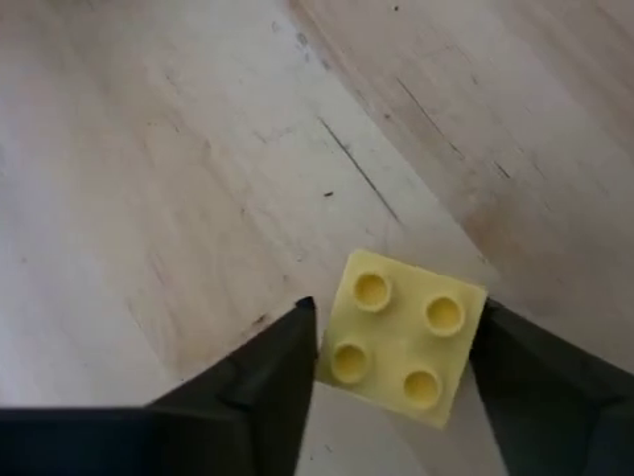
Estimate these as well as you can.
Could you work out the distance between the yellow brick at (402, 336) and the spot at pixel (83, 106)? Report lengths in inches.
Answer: 4.7 in.
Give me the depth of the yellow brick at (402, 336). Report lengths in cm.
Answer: 8.6 cm.
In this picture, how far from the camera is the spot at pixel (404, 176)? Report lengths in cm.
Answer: 11.2 cm.
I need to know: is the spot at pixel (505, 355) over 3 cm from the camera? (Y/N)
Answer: Y.
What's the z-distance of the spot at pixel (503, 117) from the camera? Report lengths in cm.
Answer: 10.6 cm.
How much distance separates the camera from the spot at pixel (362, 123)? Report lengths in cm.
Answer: 11.6 cm.
